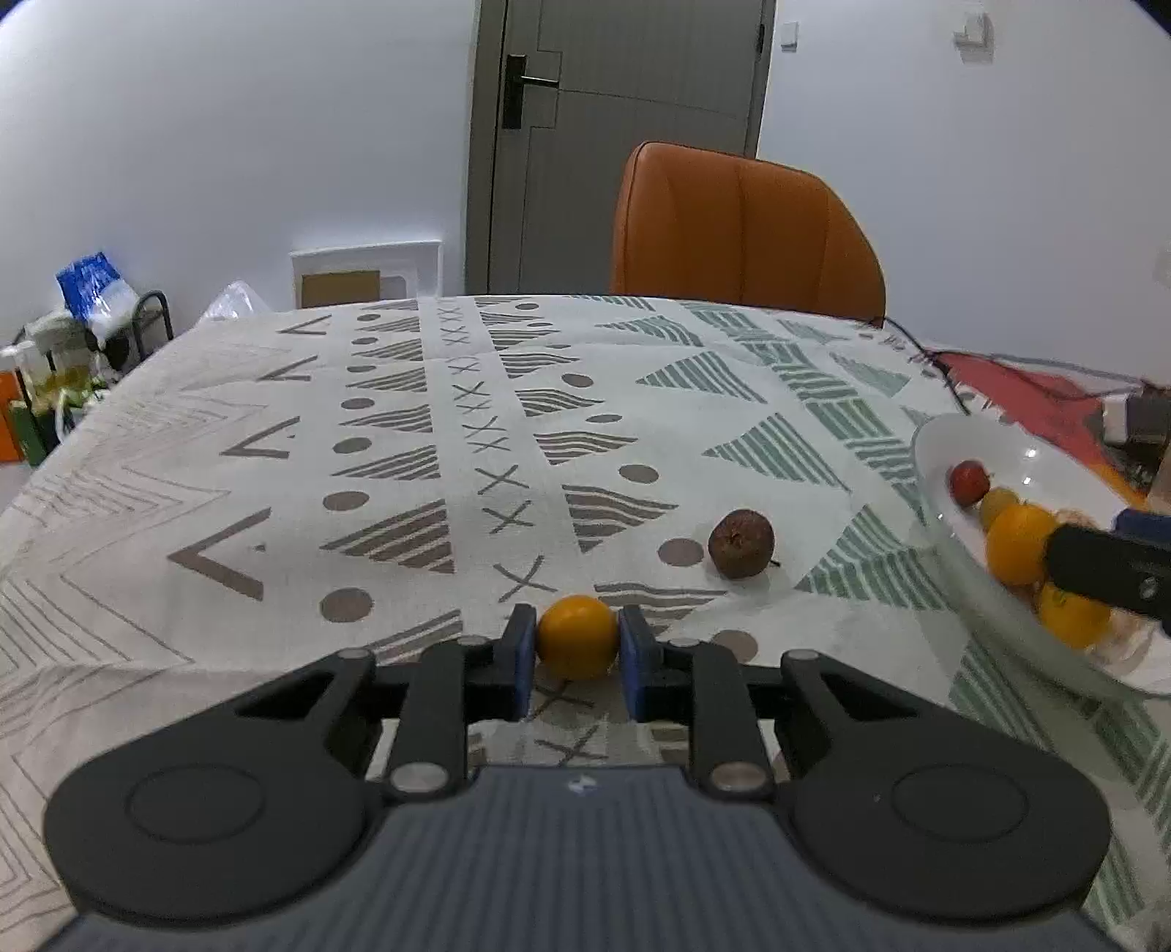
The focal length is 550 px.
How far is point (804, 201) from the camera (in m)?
0.70
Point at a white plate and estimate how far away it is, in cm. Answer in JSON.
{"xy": [1026, 464], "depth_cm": 24.8}
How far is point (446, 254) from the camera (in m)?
1.45
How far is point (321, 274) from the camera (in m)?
1.35
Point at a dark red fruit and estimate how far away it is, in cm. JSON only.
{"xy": [970, 484], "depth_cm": 23.1}
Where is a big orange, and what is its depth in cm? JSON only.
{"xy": [579, 629], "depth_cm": 13.4}
